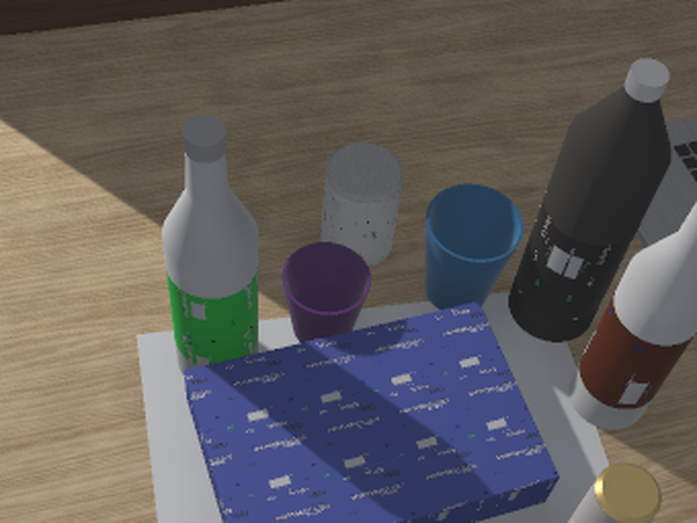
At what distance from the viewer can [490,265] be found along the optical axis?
0.96 m

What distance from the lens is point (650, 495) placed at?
796 millimetres

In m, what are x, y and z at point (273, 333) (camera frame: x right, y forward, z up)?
(-0.072, 1.018, -0.071)

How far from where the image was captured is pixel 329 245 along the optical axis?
985 millimetres

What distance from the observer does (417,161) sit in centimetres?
116.6

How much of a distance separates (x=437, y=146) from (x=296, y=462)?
17.58 inches

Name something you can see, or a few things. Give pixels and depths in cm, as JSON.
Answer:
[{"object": "bottle", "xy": [654, 312], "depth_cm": 83.5}, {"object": "can", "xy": [361, 199], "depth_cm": 98.6}]

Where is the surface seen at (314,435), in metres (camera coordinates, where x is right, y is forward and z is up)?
(-0.029, 0.893, -0.150)

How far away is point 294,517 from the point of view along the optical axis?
846 millimetres

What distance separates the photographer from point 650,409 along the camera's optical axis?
99.9cm

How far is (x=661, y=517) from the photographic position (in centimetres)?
93.0

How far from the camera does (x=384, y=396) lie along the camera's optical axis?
922 mm
